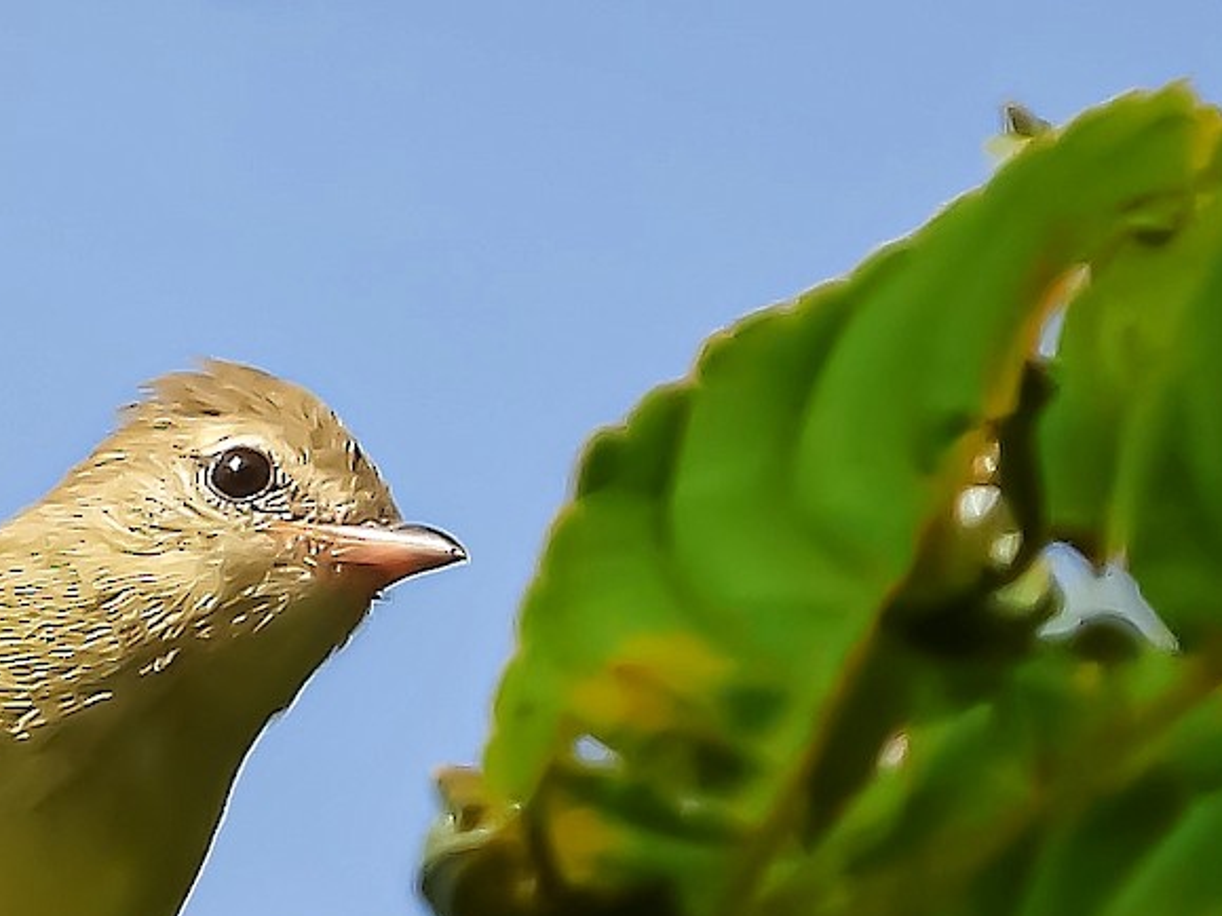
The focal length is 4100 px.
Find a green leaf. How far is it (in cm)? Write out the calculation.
Location: (788, 518)
Edge pixels: (551, 813), (1168, 91)
Apparent size = √((1168 - 551)² + (813 - 91)²) = 950 px
Physical size ≈ 6.0 cm
Distance = focal length · physical size / apparent size = 4100 · 6.0 / 950 = 25.9 cm
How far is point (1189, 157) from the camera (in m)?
0.252
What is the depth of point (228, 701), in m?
0.308
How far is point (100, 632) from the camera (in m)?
0.305
